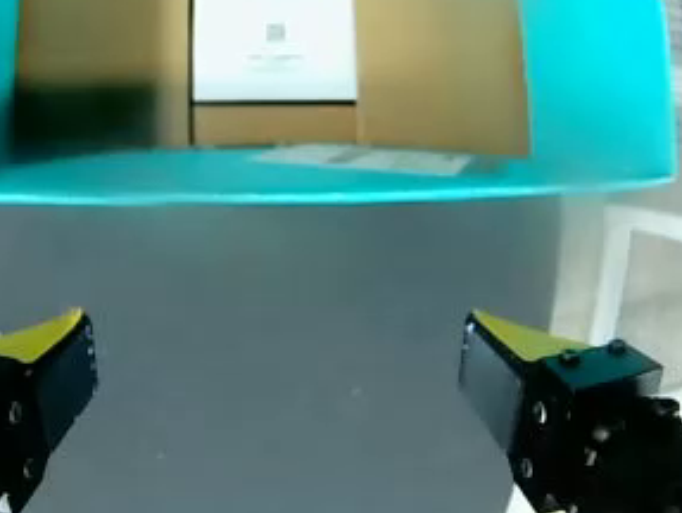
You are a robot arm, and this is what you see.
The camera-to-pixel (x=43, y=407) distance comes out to 8.3 cm.
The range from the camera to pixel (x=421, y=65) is 33.5 cm.
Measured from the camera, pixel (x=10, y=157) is 29.8 cm away.
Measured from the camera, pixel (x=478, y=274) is 38.0 cm away.
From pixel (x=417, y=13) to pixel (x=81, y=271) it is 31.2 cm.
